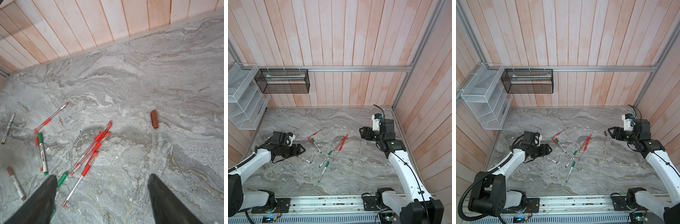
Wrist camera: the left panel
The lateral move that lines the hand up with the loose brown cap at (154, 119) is 13.0 centimetres right.
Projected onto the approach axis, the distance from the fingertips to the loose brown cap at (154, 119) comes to 19.6 centimetres.
